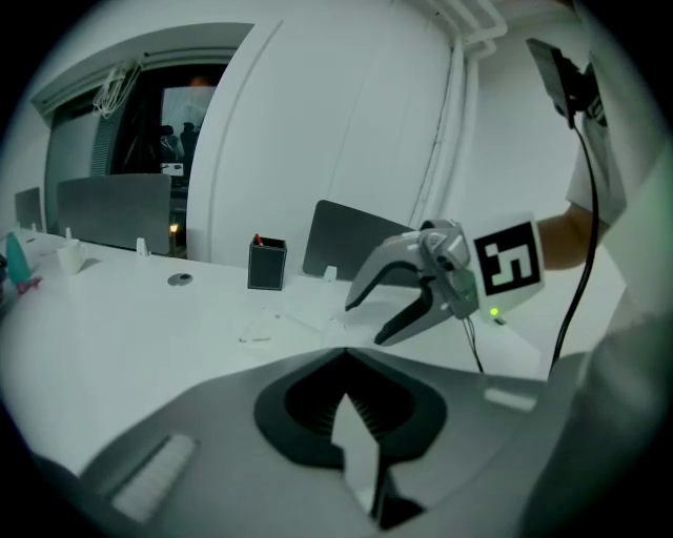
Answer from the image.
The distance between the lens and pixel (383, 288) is 57.7 centimetres.
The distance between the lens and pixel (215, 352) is 18.5 centimetres.
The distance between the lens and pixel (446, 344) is 34.0 centimetres.
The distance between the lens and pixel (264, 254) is 34.1 centimetres.
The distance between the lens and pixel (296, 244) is 67.2 centimetres.
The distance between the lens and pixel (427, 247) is 13.6 centimetres.
